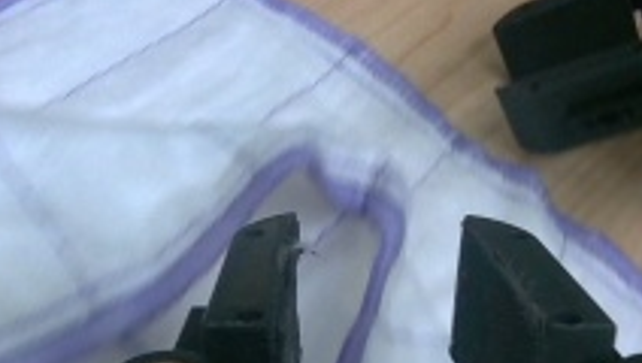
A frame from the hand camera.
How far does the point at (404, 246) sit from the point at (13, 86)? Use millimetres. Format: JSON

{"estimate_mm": 119}

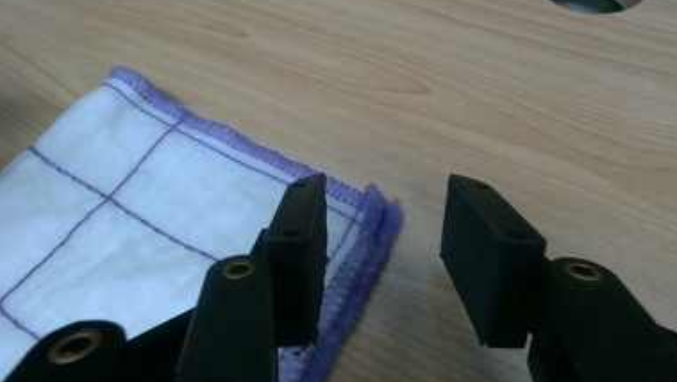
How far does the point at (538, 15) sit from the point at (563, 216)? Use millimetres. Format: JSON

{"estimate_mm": 110}

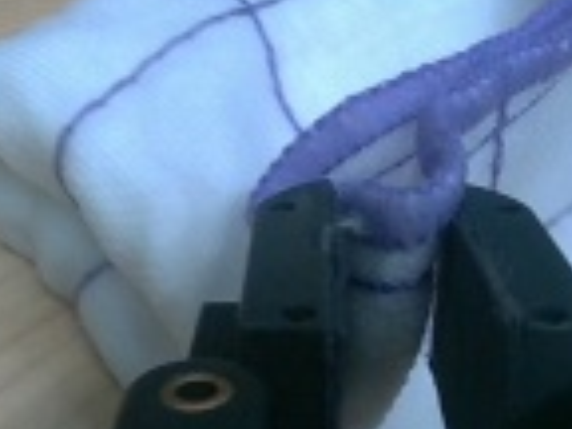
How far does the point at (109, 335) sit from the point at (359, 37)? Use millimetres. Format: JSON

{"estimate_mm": 70}

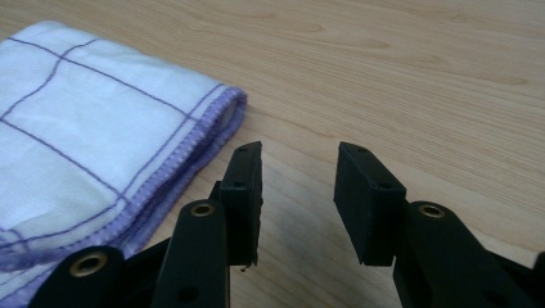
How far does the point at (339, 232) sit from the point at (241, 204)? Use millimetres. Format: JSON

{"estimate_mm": 63}

